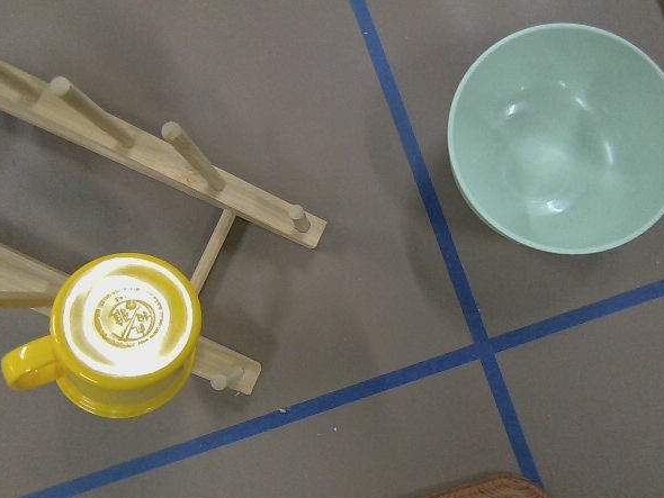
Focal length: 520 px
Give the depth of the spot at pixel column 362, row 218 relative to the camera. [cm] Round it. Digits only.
35
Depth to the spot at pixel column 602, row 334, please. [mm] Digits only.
336
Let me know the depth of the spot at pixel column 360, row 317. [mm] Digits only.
343
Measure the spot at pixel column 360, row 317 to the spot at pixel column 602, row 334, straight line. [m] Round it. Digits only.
0.16
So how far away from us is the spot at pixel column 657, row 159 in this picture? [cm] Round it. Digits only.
30
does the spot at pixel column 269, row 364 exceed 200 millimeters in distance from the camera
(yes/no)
yes
